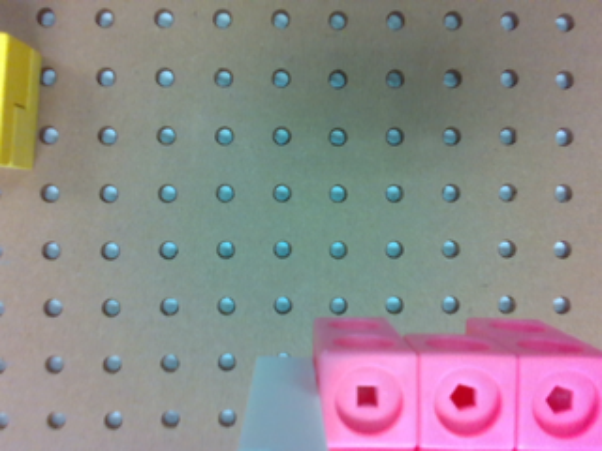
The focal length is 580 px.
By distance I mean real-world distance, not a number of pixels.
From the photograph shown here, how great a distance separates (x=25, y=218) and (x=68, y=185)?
0.079 feet

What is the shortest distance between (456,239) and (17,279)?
195 millimetres

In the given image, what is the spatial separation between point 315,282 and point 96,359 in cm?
10.3

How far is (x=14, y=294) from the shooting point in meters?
0.256

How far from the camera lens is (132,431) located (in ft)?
0.853

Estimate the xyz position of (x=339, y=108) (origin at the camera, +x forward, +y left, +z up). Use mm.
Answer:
(256, -16, 52)

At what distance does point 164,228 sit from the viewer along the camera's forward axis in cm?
25.6

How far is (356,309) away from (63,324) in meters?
0.130

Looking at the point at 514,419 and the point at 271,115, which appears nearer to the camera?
the point at 514,419

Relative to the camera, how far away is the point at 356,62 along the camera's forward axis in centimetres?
25.6

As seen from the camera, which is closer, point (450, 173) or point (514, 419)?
point (514, 419)

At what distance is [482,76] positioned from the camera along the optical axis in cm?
25.8

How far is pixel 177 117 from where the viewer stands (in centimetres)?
25.4

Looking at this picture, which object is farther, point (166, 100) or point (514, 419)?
point (166, 100)

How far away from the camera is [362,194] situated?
258 millimetres

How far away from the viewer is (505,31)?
0.258 meters

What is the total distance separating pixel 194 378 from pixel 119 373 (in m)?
0.033

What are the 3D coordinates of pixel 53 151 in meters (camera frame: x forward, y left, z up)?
(0.253, 0.108, 0.032)

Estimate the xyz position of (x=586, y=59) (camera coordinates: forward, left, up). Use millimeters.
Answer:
(260, -127, 74)

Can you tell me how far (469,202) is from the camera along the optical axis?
0.260 m

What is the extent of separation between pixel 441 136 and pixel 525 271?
0.072m
